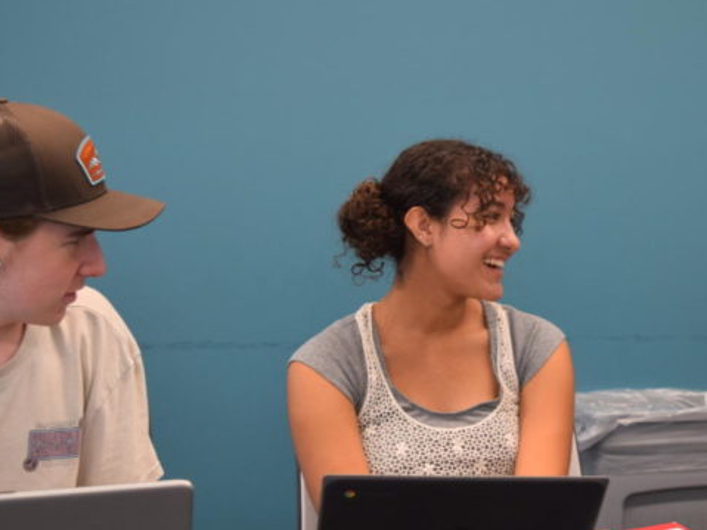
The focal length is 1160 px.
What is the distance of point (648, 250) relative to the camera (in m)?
2.89

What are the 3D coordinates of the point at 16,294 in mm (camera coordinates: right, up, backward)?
(-467, -41, -1642)

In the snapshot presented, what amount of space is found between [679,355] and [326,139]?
104 cm

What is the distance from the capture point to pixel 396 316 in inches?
86.0

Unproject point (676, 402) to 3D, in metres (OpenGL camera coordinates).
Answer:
(0.79, -0.34, -2.81)

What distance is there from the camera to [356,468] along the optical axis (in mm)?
1962

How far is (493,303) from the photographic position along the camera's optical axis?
7.58 ft

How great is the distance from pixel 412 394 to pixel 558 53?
114 cm

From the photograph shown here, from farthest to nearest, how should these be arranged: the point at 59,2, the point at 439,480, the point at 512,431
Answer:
the point at 59,2
the point at 512,431
the point at 439,480

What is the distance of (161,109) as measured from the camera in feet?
8.88

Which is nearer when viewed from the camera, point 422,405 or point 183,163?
point 422,405

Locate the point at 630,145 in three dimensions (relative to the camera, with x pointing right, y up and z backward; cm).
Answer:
(69, 30, -288)

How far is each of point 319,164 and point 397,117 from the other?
224 mm

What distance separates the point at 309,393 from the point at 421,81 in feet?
3.46

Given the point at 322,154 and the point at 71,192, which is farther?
the point at 322,154

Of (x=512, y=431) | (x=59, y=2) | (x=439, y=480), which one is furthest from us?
(x=59, y=2)

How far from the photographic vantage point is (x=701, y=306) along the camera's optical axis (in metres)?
2.92

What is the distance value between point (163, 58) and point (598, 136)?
3.51ft

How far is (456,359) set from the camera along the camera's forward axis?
2159mm

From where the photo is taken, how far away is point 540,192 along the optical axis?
285cm

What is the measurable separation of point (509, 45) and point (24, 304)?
1574 mm

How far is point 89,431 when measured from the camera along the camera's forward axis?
1.79 meters
